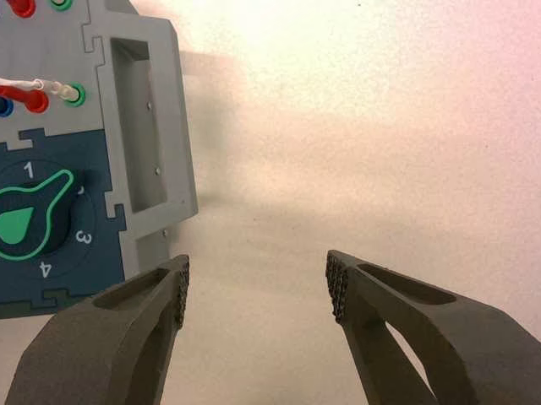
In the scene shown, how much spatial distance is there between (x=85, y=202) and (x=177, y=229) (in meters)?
0.100

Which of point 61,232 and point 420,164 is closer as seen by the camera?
point 61,232

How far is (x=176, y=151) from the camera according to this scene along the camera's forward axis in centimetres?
21.7

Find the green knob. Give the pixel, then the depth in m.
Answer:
(27,219), 0.186 m

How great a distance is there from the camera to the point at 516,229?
0.310m

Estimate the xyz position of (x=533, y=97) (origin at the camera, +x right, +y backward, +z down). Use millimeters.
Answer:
(206, -304, -83)

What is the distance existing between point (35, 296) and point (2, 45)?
0.505 feet

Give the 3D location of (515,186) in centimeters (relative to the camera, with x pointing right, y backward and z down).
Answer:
(19.5, -30.8, -1.3)

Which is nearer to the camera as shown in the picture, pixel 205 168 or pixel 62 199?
pixel 62 199

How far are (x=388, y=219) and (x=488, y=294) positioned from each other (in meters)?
0.103

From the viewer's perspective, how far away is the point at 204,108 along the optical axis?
0.293 m

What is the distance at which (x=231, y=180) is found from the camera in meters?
0.298

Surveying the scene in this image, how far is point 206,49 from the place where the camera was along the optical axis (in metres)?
0.291

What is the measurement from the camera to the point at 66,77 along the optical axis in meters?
0.200

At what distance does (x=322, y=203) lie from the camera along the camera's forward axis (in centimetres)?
30.2

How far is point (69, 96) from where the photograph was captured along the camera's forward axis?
0.640 ft

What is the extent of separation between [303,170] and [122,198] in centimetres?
14.9
